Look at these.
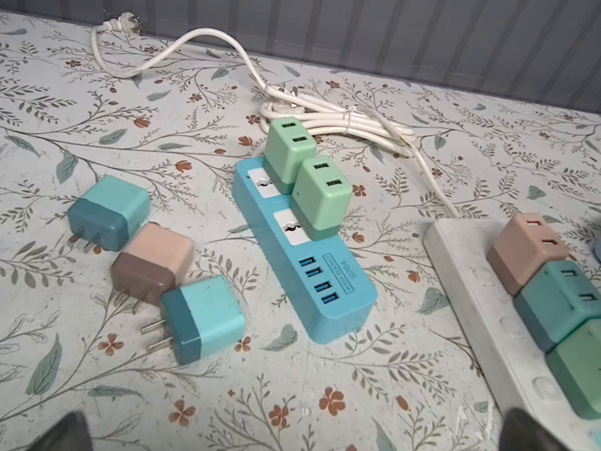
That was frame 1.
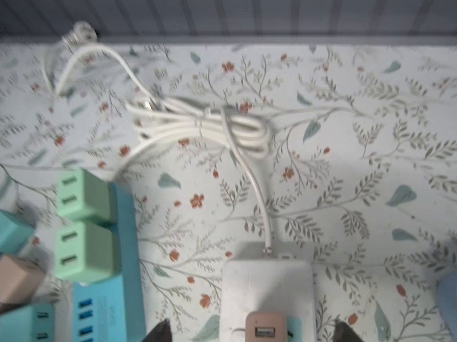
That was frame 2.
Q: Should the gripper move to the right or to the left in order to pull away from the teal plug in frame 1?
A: right
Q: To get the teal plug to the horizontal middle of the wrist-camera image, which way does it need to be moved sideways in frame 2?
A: right
